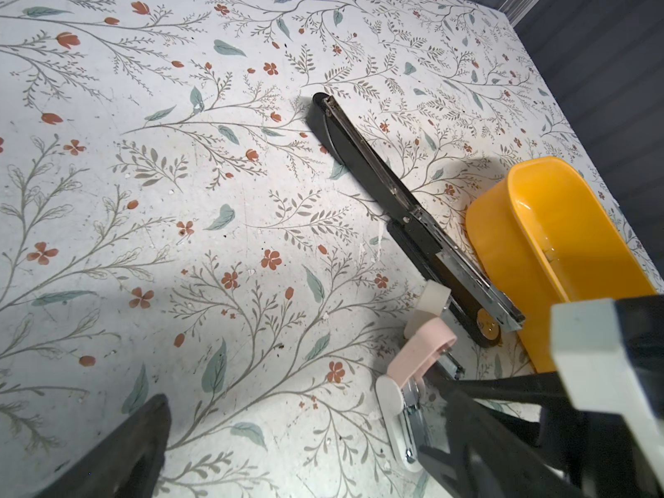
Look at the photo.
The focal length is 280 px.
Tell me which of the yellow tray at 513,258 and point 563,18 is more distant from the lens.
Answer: point 563,18
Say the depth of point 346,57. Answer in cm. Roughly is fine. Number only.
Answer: 36
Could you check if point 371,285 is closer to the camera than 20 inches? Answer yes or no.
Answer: Yes.
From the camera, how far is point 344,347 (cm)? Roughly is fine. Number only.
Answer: 23
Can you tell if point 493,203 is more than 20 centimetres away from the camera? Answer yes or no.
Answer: Yes.
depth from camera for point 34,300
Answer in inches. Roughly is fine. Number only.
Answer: 6
